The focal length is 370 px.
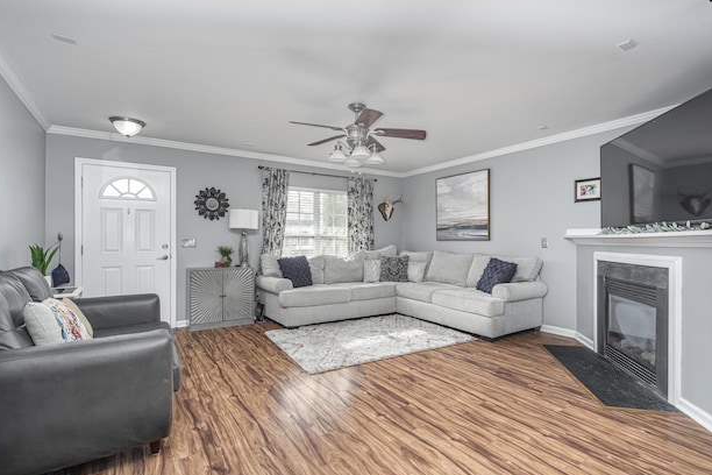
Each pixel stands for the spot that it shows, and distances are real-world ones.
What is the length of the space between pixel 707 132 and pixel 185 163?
5386mm

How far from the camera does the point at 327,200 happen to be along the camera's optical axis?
6359 mm

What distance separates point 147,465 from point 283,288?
2968 millimetres

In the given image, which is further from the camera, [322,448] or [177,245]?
[177,245]

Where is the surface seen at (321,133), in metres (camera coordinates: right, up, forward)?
(-0.42, 1.27, 4.51)

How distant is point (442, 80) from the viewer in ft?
9.88

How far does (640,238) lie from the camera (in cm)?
296

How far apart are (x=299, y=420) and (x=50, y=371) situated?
1.39 meters

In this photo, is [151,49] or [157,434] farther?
[151,49]

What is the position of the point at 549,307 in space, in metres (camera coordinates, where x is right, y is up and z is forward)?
(2.48, -0.90, 4.69)

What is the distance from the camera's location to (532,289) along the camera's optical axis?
4549mm

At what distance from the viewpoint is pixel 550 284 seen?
4.67m

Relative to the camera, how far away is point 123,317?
3.08m

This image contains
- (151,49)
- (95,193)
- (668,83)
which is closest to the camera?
(151,49)

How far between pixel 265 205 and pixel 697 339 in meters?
4.99

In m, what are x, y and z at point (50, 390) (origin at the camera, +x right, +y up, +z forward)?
(-1.39, -0.70, 1.70)

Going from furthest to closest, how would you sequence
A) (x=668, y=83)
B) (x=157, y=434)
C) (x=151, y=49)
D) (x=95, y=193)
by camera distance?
(x=95, y=193)
(x=668, y=83)
(x=151, y=49)
(x=157, y=434)

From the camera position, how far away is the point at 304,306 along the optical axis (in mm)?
4840

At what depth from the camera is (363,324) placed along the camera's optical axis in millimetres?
5025

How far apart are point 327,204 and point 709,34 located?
493 centimetres

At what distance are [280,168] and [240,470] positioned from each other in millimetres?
4555

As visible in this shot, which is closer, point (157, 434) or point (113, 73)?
point (157, 434)

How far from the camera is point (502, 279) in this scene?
4.53 metres
